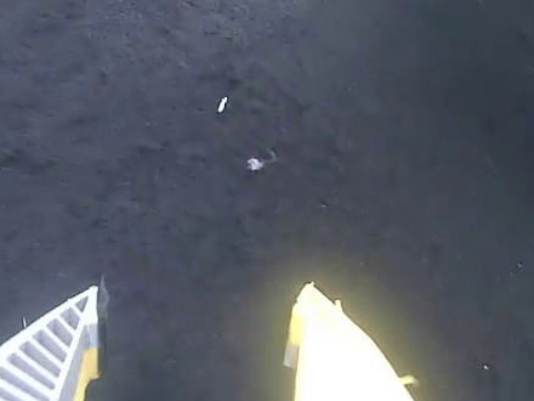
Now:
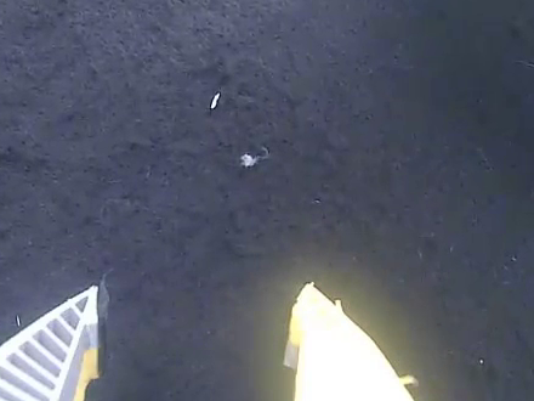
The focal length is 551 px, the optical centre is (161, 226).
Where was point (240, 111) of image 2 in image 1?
[249, 115]
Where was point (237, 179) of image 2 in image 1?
[244, 183]
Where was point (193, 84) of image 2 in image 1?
[202, 88]
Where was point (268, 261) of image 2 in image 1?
[274, 265]
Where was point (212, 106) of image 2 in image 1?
[220, 110]
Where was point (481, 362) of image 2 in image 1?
[485, 368]
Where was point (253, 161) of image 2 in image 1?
[259, 164]
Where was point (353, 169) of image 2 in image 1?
[360, 174]
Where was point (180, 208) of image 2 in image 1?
[186, 211]
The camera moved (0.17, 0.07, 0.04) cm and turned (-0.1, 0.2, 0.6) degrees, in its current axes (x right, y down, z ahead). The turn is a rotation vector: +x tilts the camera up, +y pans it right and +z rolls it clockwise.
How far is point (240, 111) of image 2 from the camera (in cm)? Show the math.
In image 1: (249, 115)
Lens distortion: small
Without the rotation = (249, 115) rotated by (0.1, -0.2, -0.6) degrees = (246, 113)
Disparity in x = 246 - 240 = 6 px, too small to triangulate
Depth by eye ~ 22.9 cm
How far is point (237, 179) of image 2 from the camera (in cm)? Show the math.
In image 1: (244, 183)
Lens distortion: small
Without the rotation = (244, 183) rotated by (0.1, -0.2, -0.6) degrees = (242, 181)
Disparity in x = 242 - 237 = 5 px, too small to triangulate
Depth by eye ~ 21.8 cm
